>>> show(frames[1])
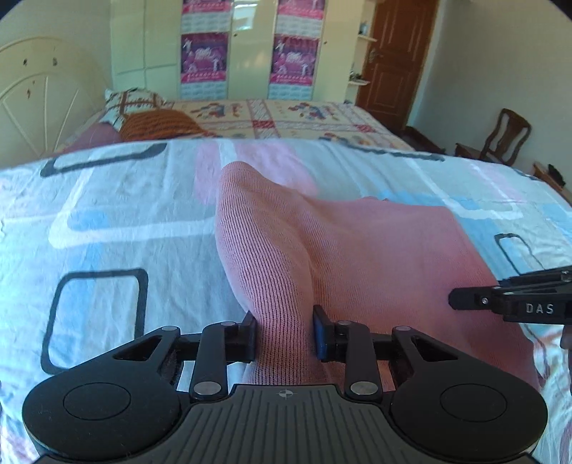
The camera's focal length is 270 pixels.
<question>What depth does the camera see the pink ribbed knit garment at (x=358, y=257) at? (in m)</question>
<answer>0.20m</answer>
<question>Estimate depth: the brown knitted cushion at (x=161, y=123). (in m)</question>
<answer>1.01m</answer>
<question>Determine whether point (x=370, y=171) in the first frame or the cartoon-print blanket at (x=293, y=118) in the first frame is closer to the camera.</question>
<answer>Point (x=370, y=171) in the first frame</answer>
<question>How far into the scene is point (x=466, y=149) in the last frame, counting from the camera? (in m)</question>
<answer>2.00m</answer>
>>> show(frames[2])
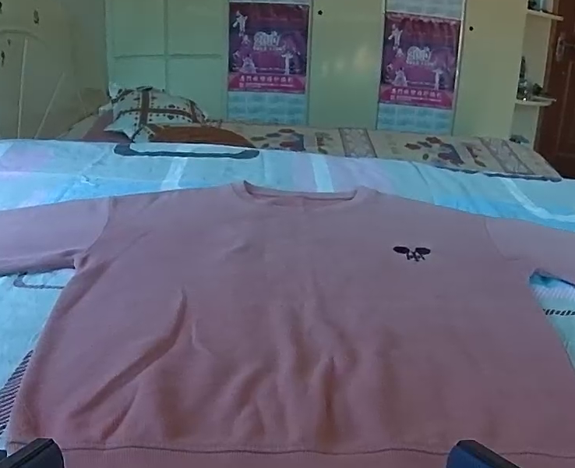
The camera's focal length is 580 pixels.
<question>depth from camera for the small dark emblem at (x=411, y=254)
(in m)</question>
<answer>0.69m</answer>
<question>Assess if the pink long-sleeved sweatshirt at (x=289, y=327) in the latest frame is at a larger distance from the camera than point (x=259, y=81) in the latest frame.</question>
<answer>No</answer>
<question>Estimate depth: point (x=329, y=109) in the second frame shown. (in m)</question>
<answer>2.92m</answer>
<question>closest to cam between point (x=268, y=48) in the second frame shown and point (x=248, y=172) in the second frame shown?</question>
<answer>Point (x=248, y=172) in the second frame shown</answer>
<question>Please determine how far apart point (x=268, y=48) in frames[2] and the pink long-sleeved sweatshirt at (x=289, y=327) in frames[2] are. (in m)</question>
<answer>2.49m</answer>
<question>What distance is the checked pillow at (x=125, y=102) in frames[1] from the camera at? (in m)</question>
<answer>1.11m</answer>
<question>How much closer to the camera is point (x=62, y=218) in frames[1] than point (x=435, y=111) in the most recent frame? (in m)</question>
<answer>2.69m</answer>
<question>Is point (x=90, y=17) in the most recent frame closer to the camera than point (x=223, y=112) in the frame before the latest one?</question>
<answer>No</answer>
